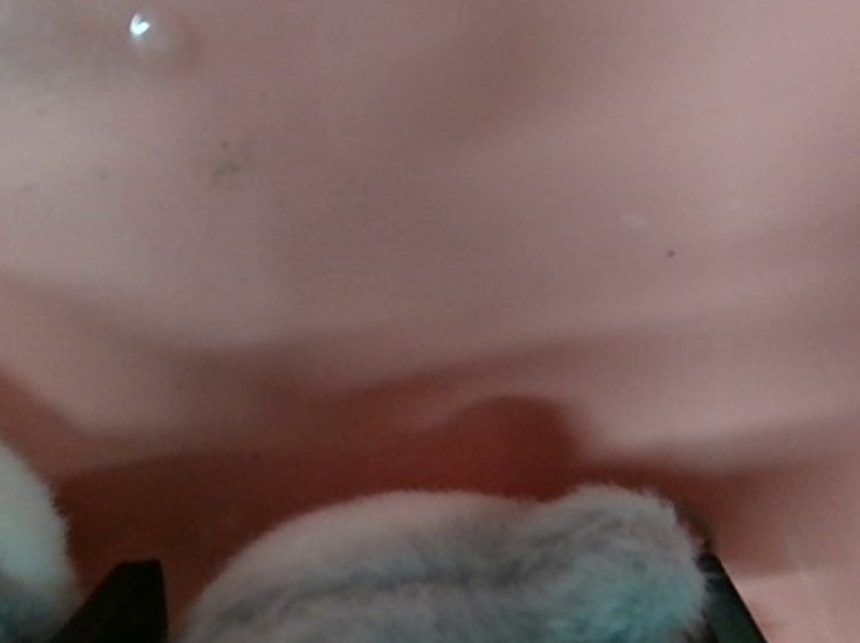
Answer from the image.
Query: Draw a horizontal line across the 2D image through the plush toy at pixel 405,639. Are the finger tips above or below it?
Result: Above.
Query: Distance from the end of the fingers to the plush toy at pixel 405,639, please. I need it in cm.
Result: Roughly 4.0 centimeters.
